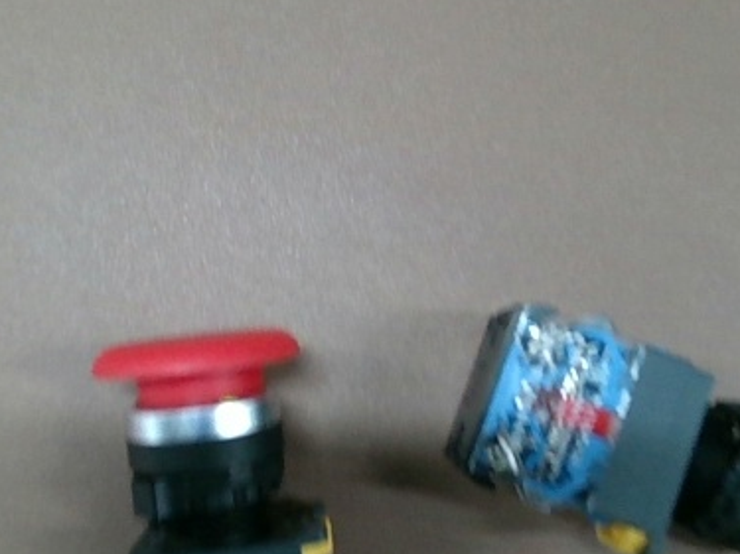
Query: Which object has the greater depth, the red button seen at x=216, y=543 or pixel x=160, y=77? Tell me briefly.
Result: That's pixel x=160, y=77.
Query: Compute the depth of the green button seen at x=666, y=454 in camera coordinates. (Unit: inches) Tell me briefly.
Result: Its depth is about 5.7 inches.
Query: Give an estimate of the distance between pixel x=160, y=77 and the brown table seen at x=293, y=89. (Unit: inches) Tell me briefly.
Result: That's roughly 1.1 inches.
